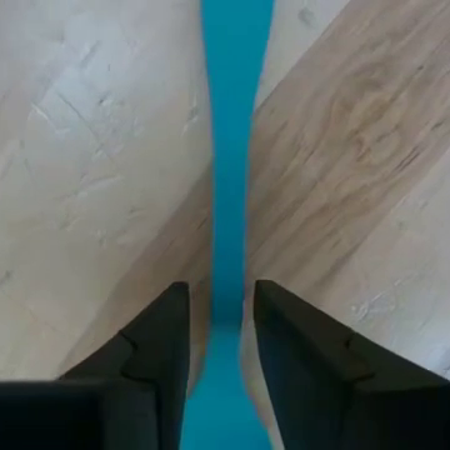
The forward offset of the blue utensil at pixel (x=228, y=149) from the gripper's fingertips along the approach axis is 1.4 centimeters.
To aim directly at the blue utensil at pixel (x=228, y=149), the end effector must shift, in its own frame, up.
